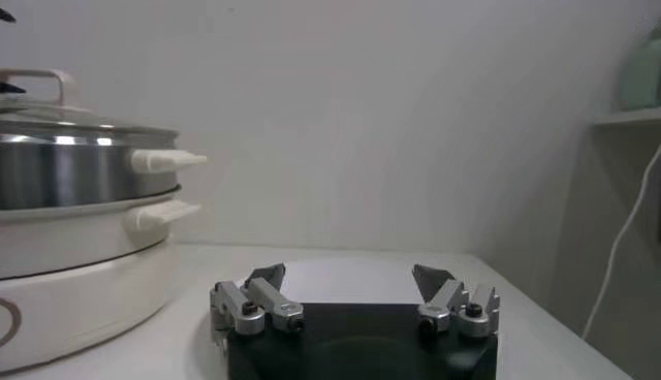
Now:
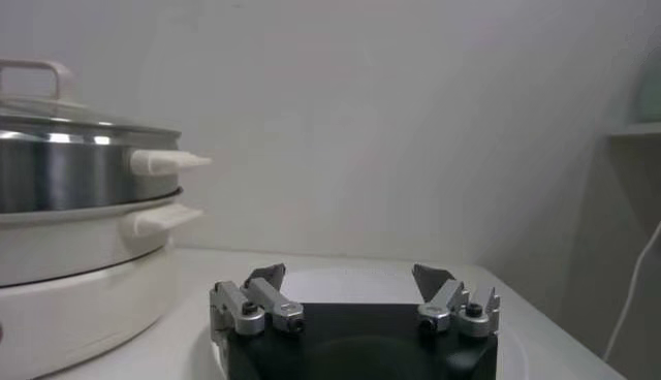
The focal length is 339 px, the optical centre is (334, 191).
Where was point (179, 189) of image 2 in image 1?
[178, 186]
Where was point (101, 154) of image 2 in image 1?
[104, 154]
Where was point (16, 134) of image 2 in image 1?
[25, 138]
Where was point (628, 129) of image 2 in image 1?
[611, 118]
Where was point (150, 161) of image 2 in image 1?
[149, 160]
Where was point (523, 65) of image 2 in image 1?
[508, 58]
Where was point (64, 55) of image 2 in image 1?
[64, 60]
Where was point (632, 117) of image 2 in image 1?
[616, 105]
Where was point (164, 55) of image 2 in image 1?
[161, 57]
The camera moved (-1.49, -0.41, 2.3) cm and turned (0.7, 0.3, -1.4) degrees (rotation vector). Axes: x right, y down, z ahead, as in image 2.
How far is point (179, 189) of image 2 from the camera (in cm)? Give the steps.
Same point in image 1: (178, 186)
Lens distortion: small
Without the rotation = (178, 186) rotated by (-0.7, -0.3, 1.4) degrees = (176, 186)
Shift in x = 176 - 179 = -3 px, too small to triangulate
Depth by eye ≈ 41.5 cm
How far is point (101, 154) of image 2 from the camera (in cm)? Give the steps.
Same point in image 1: (104, 154)
Lens distortion: small
Without the rotation = (104, 154) rotated by (-0.7, -0.3, 1.4) degrees = (103, 152)
Shift in x = 103 - 101 = 2 px, too small to triangulate
Depth by eye ≈ 29.6 cm
